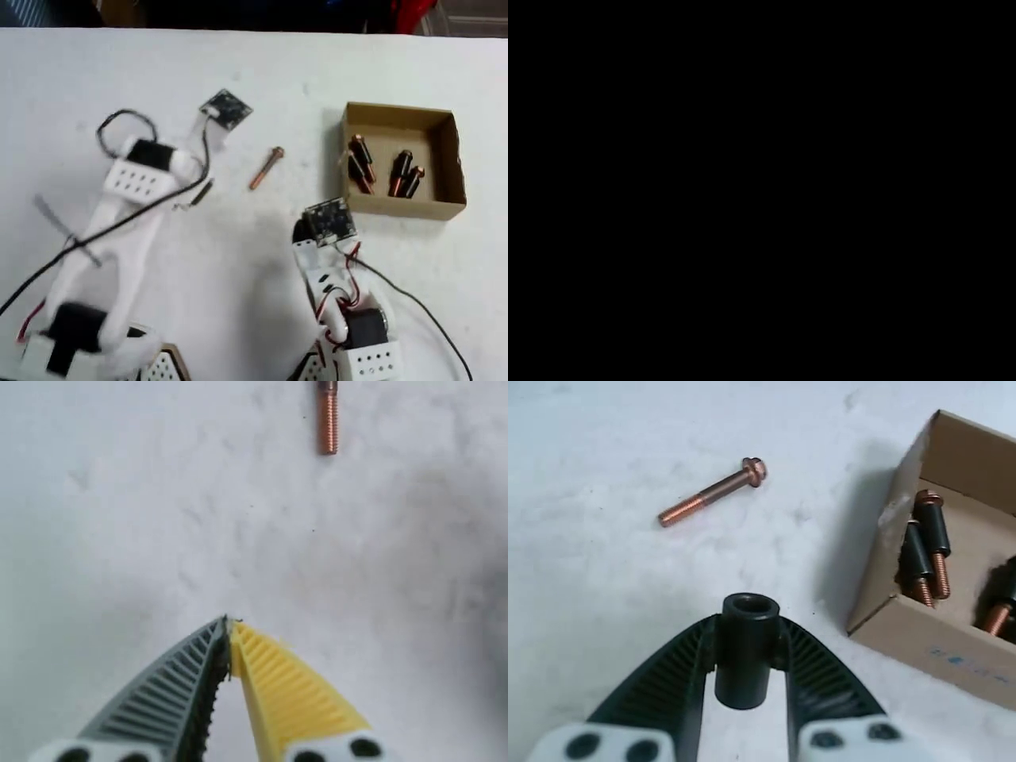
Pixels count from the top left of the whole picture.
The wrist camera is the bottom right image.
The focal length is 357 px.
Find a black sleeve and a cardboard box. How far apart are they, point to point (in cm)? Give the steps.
Black sleeve: at (745, 655), depth ≈ 12.0 cm
Cardboard box: at (937, 635), depth ≈ 16.1 cm
Gap in the image plane ≈ 8.3 cm
Depth gap = 16.1 - 12.0 = 4.1 cm
Total distance = √(gap in the image plane² + depth gap²) = √(8.3² + 4.1²) = 9.3 cm
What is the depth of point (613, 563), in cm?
20.1
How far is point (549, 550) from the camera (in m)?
0.201
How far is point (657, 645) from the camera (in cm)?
18.1
